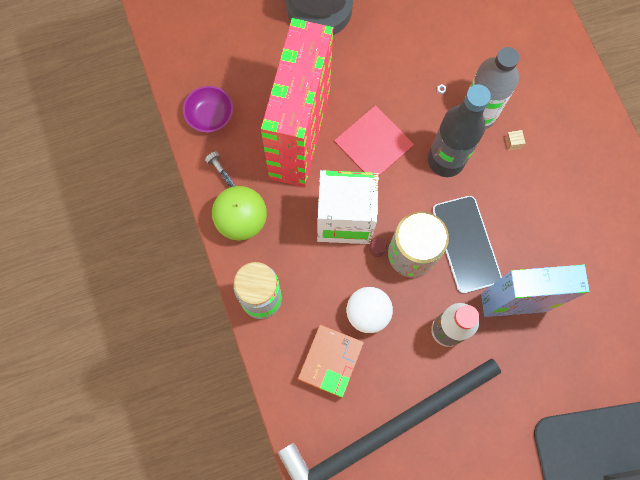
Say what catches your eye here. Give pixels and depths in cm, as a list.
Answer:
- box (534, 290): 92.5 cm
- bottle (459, 133): 99.5 cm

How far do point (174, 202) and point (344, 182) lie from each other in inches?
33.47

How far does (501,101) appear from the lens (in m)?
1.063

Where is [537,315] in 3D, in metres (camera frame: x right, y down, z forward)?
(0.325, 0.113, 1.092)

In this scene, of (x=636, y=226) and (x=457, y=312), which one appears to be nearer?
(x=457, y=312)

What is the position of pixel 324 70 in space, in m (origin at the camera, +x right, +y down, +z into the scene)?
(0.006, -0.232, 1.000)

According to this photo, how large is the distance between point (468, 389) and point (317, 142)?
0.441m

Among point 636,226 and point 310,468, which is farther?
point 636,226

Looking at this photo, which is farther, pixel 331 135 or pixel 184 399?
pixel 184 399

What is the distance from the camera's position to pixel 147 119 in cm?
181.2

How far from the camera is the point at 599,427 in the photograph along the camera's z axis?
3.424 ft

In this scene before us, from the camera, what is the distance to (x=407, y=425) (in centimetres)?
102.8

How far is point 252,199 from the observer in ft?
3.479

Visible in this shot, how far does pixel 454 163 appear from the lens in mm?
1083

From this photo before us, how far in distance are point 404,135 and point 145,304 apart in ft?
2.717

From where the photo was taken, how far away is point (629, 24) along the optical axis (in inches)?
74.43

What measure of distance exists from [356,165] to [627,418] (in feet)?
1.786

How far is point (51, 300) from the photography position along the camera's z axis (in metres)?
1.699
